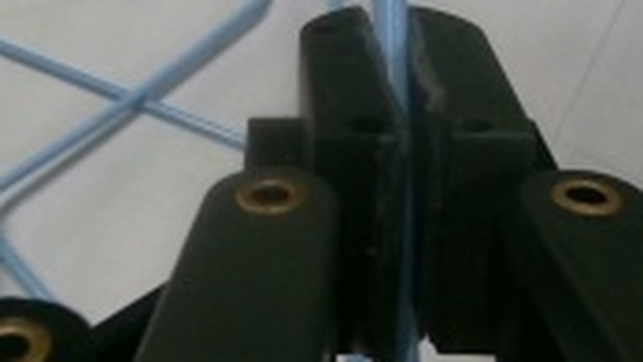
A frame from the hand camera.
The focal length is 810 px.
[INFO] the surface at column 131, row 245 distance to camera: 27 cm
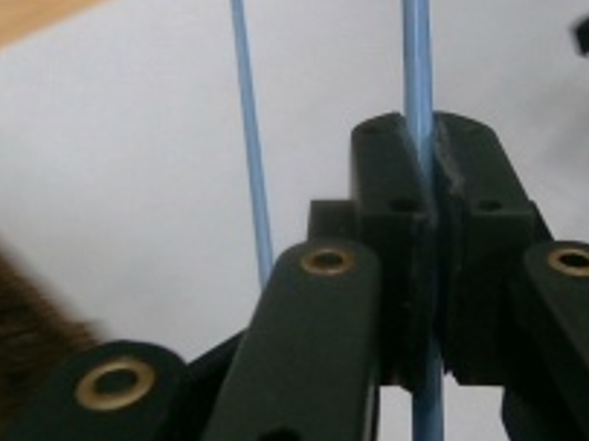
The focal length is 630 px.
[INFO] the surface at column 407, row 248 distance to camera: 8 cm
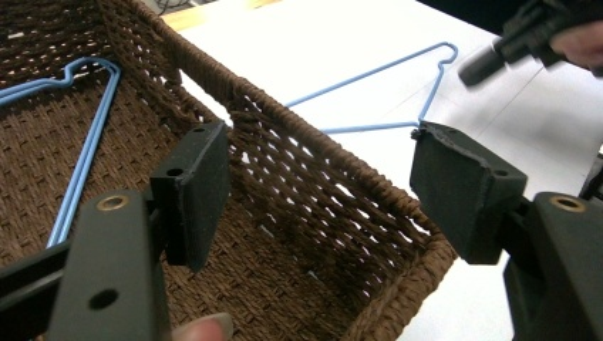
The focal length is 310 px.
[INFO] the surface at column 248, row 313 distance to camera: 21 cm
